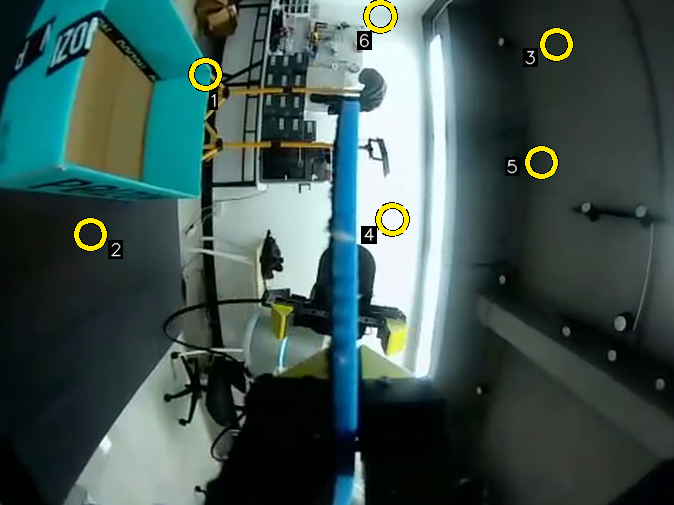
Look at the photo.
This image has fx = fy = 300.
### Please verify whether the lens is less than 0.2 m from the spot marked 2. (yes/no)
No.

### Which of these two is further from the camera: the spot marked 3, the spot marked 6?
The spot marked 6.

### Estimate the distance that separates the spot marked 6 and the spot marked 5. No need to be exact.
2.5 m.

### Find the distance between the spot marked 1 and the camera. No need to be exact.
0.5 m.

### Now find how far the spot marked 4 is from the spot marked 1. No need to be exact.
2.8 m.

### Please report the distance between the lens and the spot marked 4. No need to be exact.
3.1 m.

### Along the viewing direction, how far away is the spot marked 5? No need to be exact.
2.4 m.

